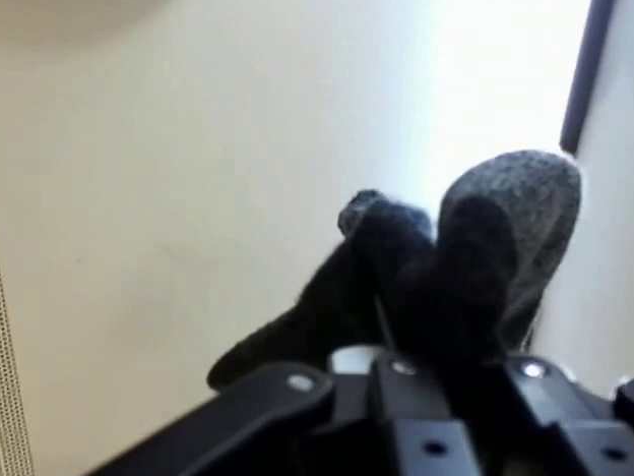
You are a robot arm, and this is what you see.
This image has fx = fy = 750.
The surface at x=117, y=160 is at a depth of 416 millimeters.
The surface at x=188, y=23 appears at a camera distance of 399 millimeters.
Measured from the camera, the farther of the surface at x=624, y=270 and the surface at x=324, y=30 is the surface at x=624, y=270.
